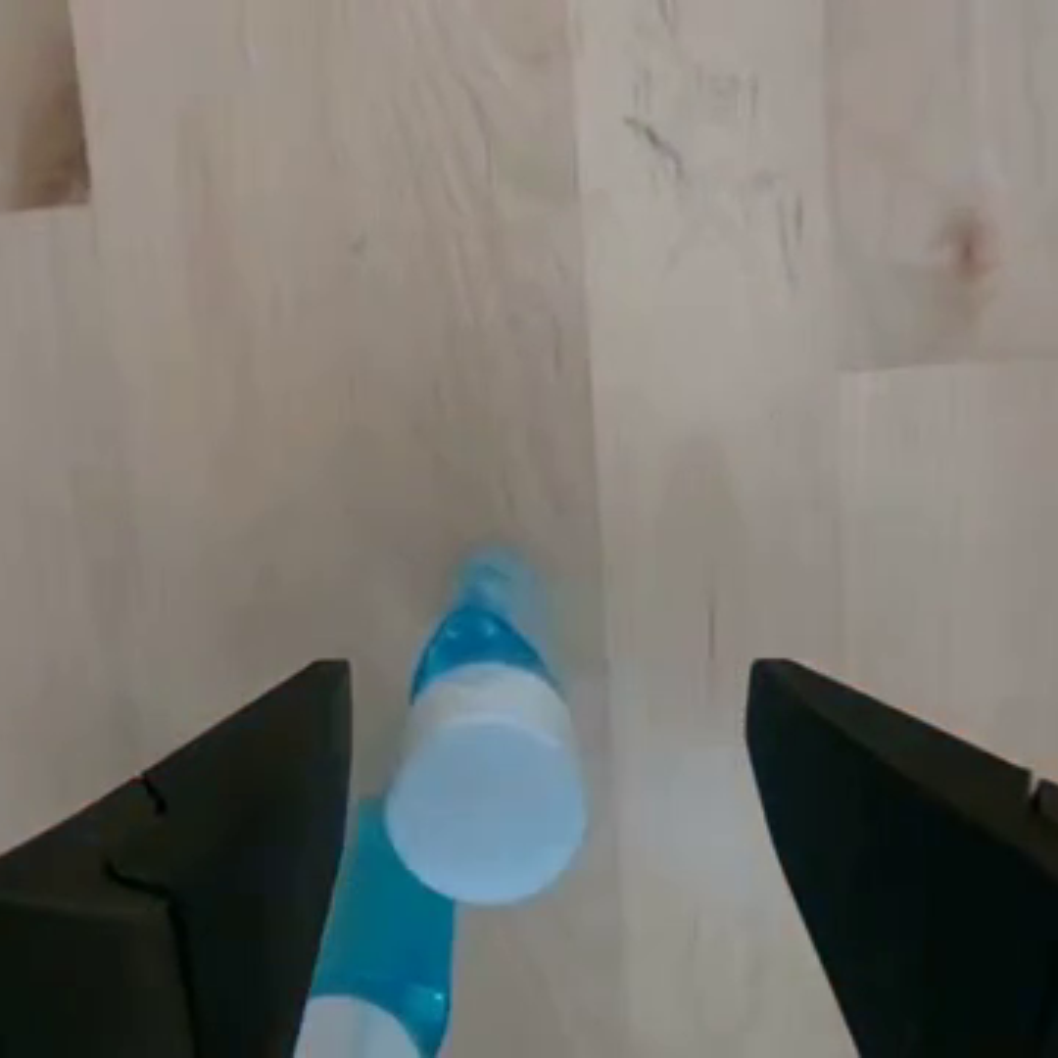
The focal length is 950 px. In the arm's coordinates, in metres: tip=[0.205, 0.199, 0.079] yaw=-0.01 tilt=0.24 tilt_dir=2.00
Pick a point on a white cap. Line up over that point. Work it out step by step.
White cap: pixel (489, 797)
Where the gripper would land: (548, 657)
Offset right in the image ≈ -0.007 m
Offset up in the image ≈ -0.014 m
Image right, in the arm's axes = (cos(yaw), sin(yaw)) = (cos(-0.01), sin(-0.01)) = (1.000, -0.010)
Image up, in the arm's axes = (-sin(yaw), cos(yaw)) = (0.010, 1.000)
Move = offset right × image right + offset up × image up = -0.007 × (1.000, -0.010) + (-0.014) × (0.010, 1.000) = (-0.007, -0.014) m
Goal = tip + move = (0.205, 0.199) + (-0.007, -0.014) = (0.198, 0.185) m
Length of the move = √((-0.007)² + (-0.014)²) = 0.016 m
Lined up before the move (within 0.02 m)? 0.016 < 0.02, so yes
